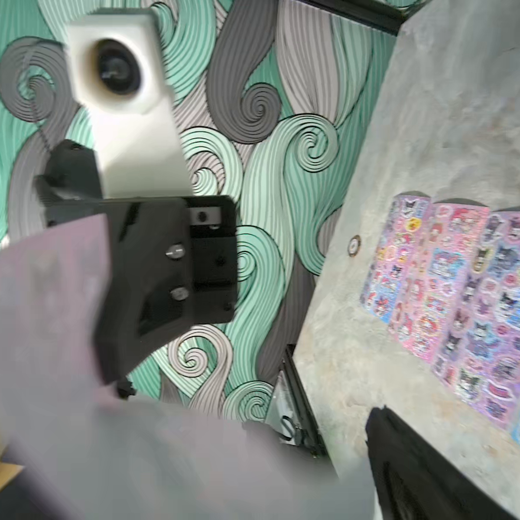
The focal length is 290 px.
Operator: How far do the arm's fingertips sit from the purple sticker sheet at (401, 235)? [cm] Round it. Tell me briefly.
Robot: 41 cm in a straight line.
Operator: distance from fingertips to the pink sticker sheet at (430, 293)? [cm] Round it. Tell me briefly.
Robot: 34 cm in a straight line.
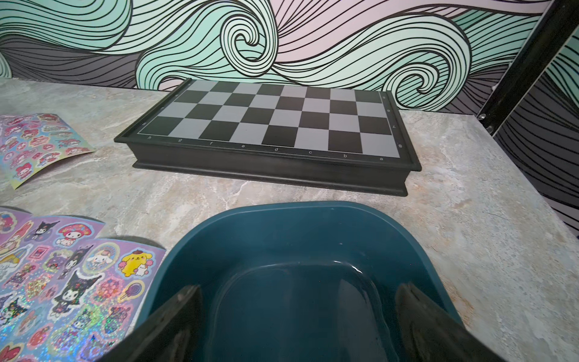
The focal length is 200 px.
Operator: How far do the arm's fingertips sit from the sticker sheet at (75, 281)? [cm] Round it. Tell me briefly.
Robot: 20 cm in a straight line.
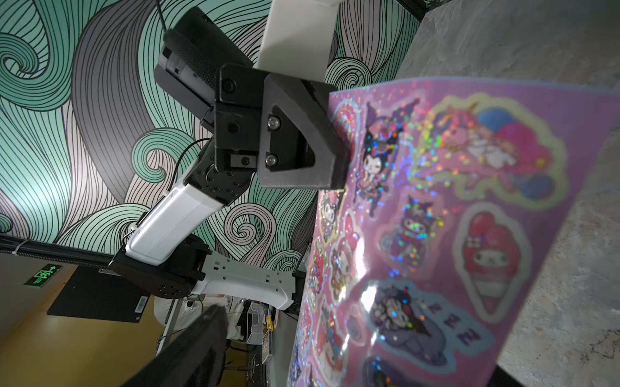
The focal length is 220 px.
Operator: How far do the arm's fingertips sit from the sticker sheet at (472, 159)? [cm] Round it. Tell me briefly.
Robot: 8 cm in a straight line.
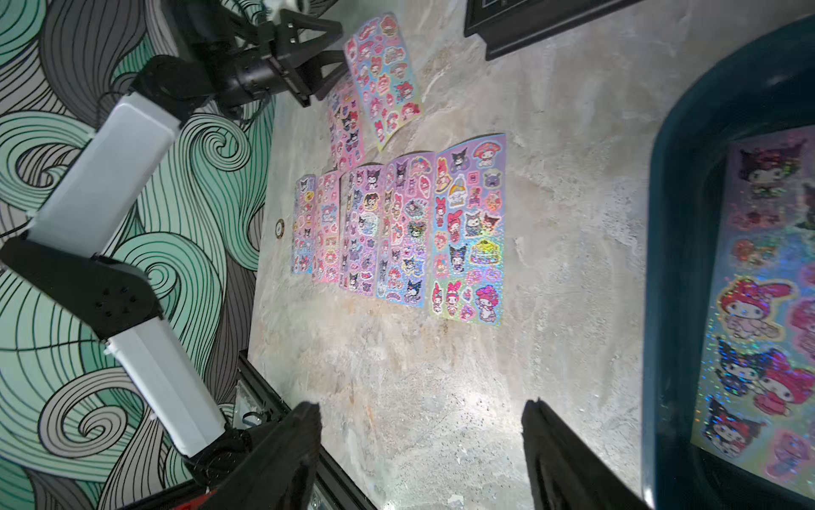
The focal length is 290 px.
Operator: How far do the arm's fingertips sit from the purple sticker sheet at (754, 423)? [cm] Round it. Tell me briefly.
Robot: 19 cm in a straight line.
